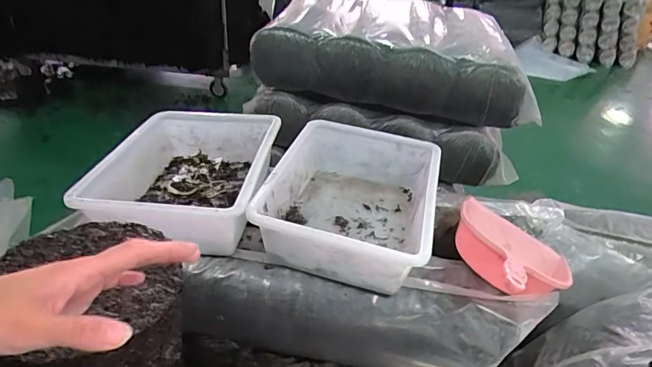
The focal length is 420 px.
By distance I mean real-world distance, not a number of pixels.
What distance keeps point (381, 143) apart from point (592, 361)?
53.6cm

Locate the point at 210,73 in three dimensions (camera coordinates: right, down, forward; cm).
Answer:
(-70.9, -67.4, 258.3)

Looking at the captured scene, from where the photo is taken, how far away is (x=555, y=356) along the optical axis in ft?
2.519

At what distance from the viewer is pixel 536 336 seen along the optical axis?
907 mm

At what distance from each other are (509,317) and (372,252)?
0.269 metres

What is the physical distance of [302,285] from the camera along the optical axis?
69.4 centimetres

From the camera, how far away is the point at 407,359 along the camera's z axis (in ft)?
2.273

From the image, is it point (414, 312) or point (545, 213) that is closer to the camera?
point (414, 312)

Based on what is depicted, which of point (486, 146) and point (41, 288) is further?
point (486, 146)

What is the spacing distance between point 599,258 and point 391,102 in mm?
703

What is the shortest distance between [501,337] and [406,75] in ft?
2.664

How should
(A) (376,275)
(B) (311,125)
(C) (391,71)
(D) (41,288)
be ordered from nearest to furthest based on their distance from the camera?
(D) (41,288) < (A) (376,275) < (B) (311,125) < (C) (391,71)

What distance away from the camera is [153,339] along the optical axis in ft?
1.515

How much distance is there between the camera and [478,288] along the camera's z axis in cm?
70.3

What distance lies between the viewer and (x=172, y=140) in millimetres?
936

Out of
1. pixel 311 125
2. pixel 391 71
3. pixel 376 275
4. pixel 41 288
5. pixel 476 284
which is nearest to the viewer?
pixel 41 288

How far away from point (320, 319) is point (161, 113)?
55.8cm

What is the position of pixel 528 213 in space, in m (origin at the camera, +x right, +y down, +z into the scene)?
(0.432, 0.065, 0.895)

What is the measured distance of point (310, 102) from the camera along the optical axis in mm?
1341

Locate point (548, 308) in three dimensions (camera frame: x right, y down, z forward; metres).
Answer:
(0.371, 0.208, 0.701)

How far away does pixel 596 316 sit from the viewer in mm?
830

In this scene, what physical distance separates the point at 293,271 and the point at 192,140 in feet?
1.400

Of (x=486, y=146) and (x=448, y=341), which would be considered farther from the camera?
(x=486, y=146)
